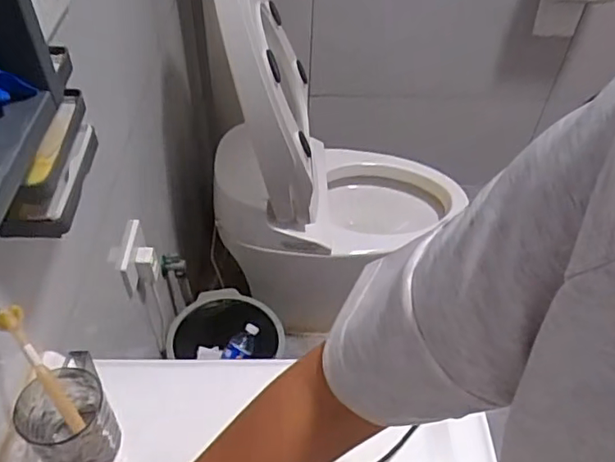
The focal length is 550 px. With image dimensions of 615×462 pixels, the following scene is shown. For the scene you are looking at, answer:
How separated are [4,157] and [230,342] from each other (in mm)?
1160

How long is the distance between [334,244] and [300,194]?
177 millimetres

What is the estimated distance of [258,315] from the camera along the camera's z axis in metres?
1.446

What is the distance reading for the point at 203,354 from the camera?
4.839 ft

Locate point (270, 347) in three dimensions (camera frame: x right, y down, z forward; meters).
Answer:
(-0.097, 0.306, 1.461)

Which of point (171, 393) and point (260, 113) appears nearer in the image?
point (171, 393)

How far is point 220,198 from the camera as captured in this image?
1.378 metres

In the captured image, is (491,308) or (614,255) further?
(491,308)

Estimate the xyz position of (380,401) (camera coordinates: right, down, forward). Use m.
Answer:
(0.042, 0.098, 0.318)

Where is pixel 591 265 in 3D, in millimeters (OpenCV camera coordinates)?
(102, 12, 196)

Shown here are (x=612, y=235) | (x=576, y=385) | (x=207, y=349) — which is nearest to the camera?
(x=612, y=235)

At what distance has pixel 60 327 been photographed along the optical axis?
157.2cm

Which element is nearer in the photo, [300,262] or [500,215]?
[500,215]

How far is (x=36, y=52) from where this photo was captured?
36.4cm

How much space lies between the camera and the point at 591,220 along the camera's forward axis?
194 millimetres

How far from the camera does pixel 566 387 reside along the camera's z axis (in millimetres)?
226

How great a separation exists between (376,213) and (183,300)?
0.686 metres

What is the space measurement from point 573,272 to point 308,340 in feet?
5.263

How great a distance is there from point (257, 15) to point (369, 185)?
715mm

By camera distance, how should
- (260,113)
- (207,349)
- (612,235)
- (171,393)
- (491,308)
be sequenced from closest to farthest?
(612,235)
(491,308)
(171,393)
(260,113)
(207,349)

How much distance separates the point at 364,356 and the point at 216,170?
42.38 inches

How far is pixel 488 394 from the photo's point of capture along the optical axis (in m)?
0.276

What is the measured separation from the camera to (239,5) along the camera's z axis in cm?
113.2
